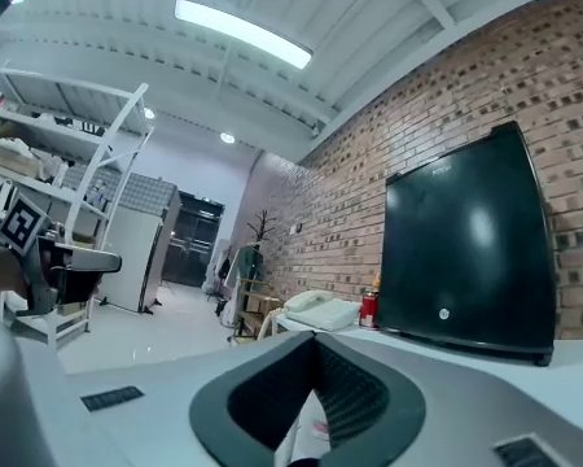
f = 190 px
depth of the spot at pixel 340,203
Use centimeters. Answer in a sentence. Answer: It's 150 cm away.
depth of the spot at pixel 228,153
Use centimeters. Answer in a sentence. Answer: It's 595 cm away.
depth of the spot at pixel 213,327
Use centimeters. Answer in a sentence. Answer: It's 257 cm away.
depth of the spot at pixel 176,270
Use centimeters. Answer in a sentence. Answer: It's 578 cm away.
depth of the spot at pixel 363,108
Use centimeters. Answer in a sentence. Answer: It's 155 cm away.
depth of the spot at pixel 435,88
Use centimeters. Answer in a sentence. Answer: It's 86 cm away.
